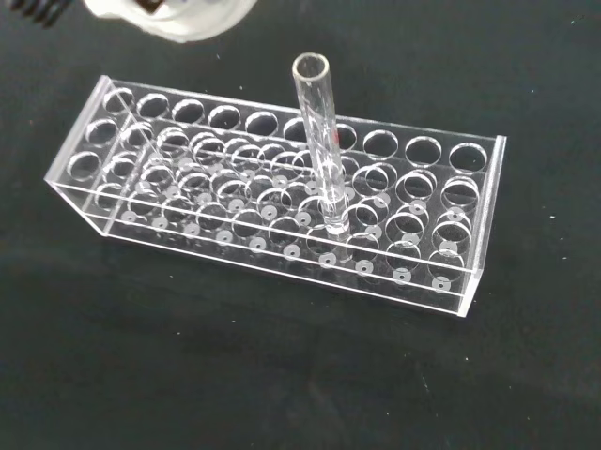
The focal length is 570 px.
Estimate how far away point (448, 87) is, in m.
0.416
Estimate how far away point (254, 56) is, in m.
0.452
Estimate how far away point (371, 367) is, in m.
0.331
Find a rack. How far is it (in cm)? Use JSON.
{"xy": [282, 202], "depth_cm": 38.5}
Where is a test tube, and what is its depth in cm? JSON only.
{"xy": [318, 141], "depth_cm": 28.4}
